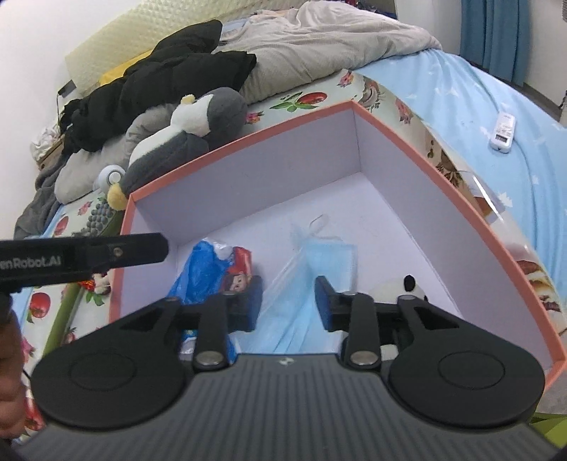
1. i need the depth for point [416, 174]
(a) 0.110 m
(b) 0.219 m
(b)
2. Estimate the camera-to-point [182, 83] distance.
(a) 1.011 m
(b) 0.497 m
(b)
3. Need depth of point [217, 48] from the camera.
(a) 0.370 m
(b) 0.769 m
(b)
